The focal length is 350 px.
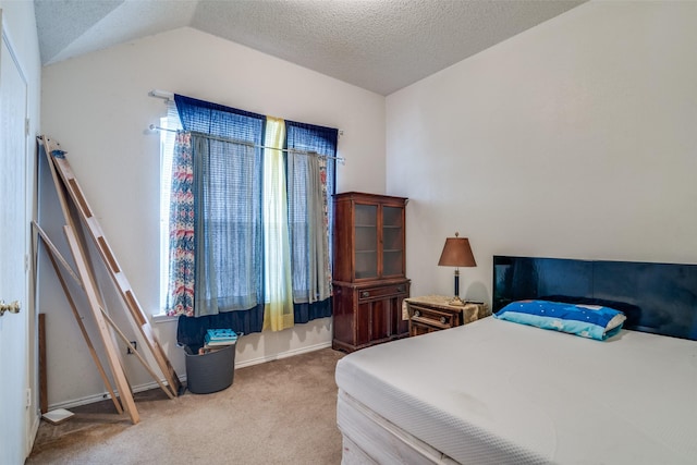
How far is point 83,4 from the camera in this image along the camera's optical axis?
1972mm

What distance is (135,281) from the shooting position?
2730 millimetres

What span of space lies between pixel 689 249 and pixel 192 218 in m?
3.45

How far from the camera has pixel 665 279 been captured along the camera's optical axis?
84.3 inches

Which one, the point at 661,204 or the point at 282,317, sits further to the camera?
the point at 282,317

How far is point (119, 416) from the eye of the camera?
7.61 feet

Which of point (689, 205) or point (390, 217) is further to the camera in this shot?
point (390, 217)

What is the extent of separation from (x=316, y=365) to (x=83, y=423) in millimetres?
1747

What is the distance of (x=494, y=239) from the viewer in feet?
10.4

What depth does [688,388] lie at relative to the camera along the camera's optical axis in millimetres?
1406

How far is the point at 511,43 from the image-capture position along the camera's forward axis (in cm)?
307

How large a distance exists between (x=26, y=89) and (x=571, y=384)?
3047 millimetres

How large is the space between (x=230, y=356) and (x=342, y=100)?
293 cm

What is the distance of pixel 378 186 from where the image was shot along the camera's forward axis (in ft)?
14.0

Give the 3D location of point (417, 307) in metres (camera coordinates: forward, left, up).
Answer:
(3.27, -0.65, -0.71)

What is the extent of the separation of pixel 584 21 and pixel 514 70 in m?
0.57

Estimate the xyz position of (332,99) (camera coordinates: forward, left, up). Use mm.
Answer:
(3906, 179, 1504)

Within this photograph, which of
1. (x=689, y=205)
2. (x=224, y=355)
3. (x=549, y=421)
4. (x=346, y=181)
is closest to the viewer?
(x=549, y=421)

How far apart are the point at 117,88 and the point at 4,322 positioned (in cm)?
198

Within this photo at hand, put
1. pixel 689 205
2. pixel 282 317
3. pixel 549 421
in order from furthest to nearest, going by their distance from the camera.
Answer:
pixel 282 317 > pixel 689 205 > pixel 549 421

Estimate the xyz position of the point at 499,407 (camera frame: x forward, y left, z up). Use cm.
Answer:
(124, -54, -63)

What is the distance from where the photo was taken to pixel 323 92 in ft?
12.6
